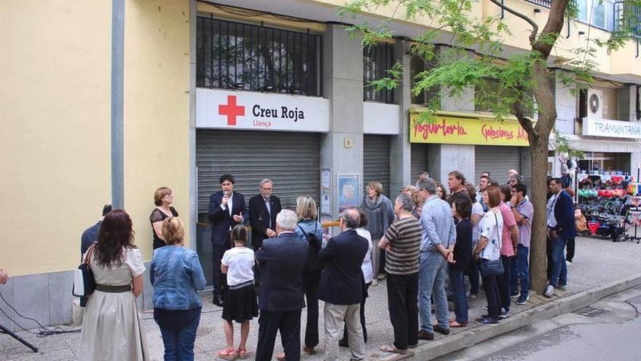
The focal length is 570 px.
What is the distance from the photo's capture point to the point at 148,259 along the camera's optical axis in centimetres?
818

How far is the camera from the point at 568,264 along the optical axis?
1217 cm

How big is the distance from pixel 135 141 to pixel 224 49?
7.85 feet

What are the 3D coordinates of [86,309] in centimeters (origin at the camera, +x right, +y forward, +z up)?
(-199, 481, -110)

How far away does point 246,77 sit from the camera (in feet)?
31.7

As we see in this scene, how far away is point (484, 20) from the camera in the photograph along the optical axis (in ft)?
35.3

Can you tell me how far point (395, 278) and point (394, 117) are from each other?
6.12 metres

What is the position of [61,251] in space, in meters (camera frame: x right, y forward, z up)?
(-3.37, 7.38, -0.93)

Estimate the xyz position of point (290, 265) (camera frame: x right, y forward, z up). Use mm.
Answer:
(-281, 5391, -812)

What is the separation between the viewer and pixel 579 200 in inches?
671

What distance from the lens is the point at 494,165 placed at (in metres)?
15.1

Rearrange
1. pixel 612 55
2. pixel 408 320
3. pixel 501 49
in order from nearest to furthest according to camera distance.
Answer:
1. pixel 408 320
2. pixel 501 49
3. pixel 612 55

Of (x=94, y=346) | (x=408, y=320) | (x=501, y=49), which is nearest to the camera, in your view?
(x=94, y=346)

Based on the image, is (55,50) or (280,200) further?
(280,200)

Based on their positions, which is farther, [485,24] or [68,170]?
[485,24]

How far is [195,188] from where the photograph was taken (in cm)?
872

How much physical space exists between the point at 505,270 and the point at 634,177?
1497 centimetres

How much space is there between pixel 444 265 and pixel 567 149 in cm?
366

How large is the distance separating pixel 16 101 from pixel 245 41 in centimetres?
389

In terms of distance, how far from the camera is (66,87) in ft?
24.2

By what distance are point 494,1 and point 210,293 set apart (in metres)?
6.83

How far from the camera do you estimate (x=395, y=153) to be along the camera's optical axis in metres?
12.1
